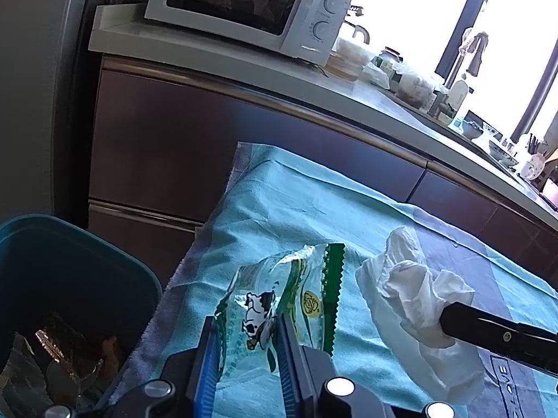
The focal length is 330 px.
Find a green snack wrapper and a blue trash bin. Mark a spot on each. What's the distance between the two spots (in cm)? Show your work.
Green snack wrapper: pixel (298, 282), depth ≈ 12.6 cm
Blue trash bin: pixel (38, 265), depth ≈ 29.8 cm
Difference in the image plane ≈ 23.8 cm
Depth difference = 29.8 - 12.6 = 17.2 cm
Straight-line distance = √(difference in the image plane² + depth difference²) = √(23.8² + 17.2²) = 29.4 cm
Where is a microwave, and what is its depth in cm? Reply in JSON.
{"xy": [284, 2], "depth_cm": 58.6}
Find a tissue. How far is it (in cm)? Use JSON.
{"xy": [407, 296], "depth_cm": 15.2}
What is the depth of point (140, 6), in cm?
61.1
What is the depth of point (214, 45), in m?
0.56
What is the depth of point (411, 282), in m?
0.15
